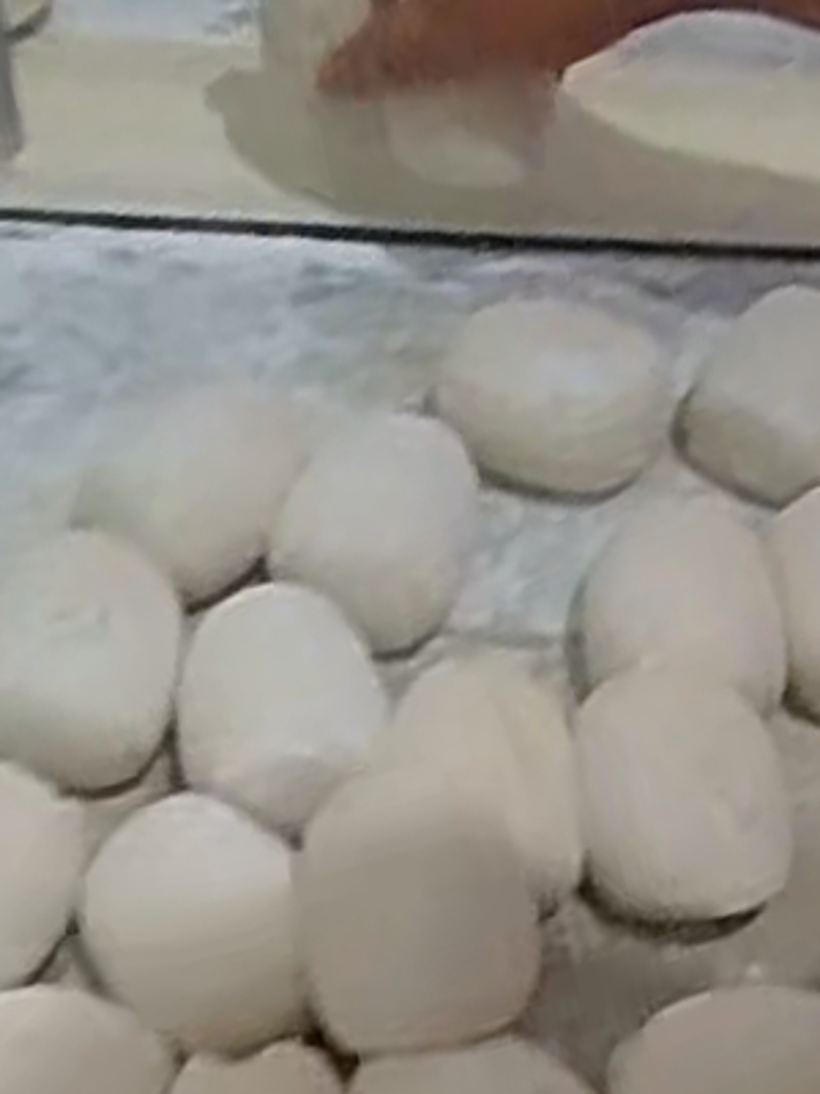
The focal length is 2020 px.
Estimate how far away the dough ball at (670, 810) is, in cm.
50.9
